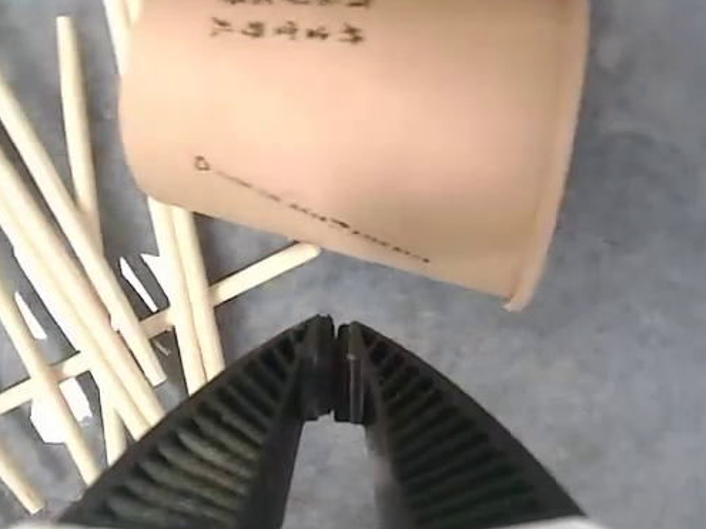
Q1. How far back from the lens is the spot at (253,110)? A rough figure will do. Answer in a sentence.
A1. From the lens, the spot at (253,110) is about 13cm away.

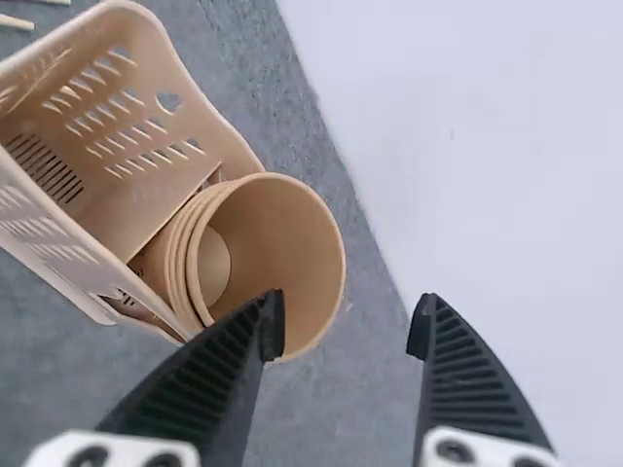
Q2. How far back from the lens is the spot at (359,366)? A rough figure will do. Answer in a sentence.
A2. From the lens, the spot at (359,366) is about 51cm away.

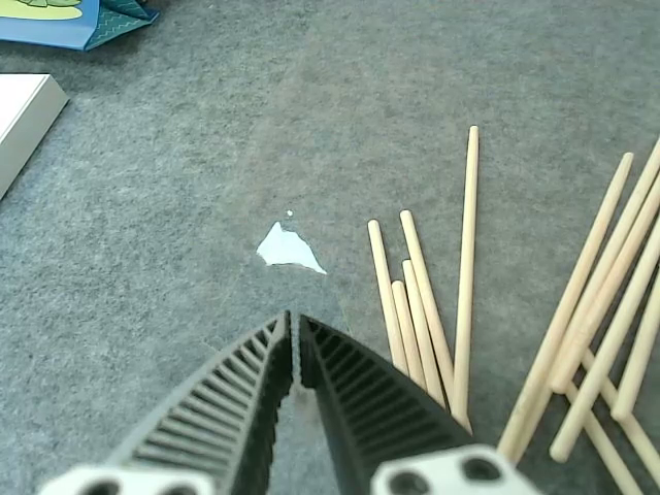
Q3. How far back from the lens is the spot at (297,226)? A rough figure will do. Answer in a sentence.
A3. From the lens, the spot at (297,226) is about 25cm away.

